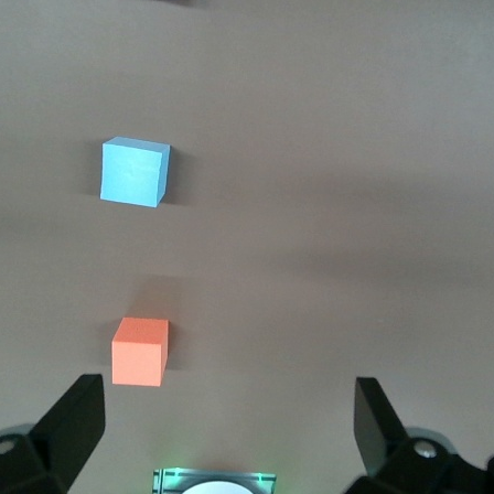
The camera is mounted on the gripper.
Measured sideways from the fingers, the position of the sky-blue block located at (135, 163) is 0.119 m to the left.
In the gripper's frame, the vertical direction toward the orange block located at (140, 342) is down.
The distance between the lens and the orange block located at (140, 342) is 0.526 m.
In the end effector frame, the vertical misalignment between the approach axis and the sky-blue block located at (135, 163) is 0.097 m up.
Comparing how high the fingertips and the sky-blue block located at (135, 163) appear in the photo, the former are lower.
